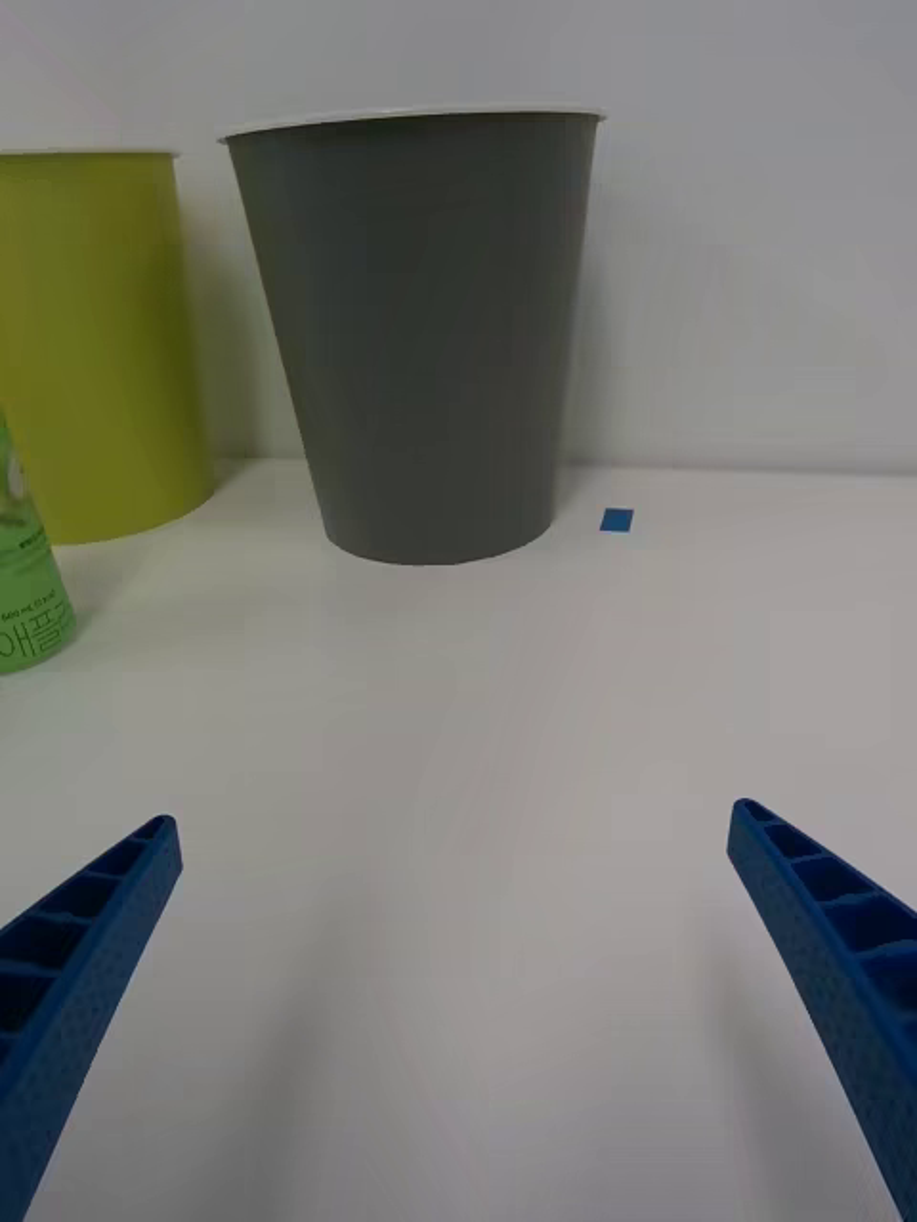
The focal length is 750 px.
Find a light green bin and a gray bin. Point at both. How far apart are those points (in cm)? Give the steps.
Light green bin: at (98, 333), depth ≈ 45.1 cm
Gray bin: at (425, 325), depth ≈ 37.8 cm
Difference across the image ≈ 20.3 cm
Depth difference = 45.1 − 37.8 = 7.3 cm
Total distance = √(difference across the image² + depth difference²) = √(20.3² + 7.3²) = 21.6 cm
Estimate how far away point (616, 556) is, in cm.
45.6
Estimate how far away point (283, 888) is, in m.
0.252
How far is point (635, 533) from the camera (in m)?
0.482
